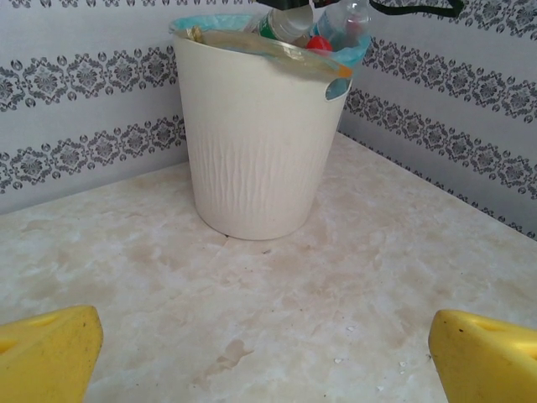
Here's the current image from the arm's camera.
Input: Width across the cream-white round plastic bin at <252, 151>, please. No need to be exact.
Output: approximately 22 cm
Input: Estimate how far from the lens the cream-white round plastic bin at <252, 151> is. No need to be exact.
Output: approximately 43 cm
